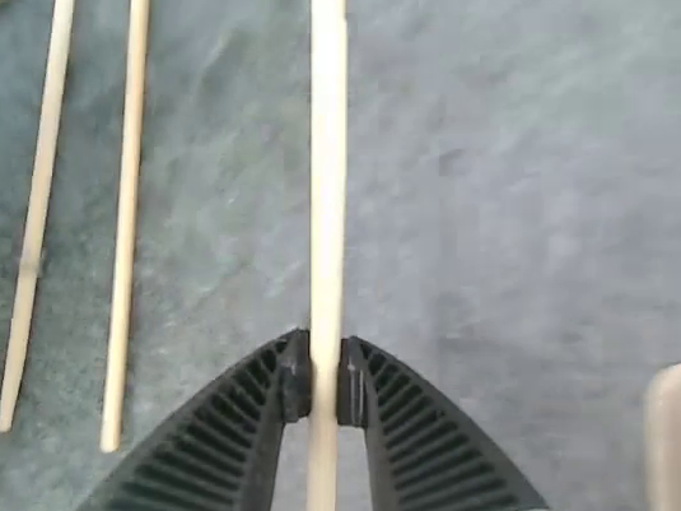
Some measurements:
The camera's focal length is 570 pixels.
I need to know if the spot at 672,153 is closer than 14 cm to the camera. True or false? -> False.
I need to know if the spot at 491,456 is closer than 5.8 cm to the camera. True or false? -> False.
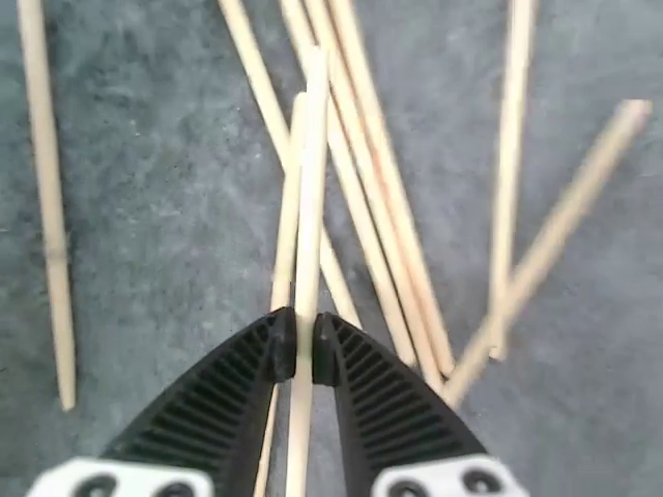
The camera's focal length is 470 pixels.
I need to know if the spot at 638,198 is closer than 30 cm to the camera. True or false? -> True.
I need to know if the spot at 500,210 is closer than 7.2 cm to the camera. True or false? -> False.
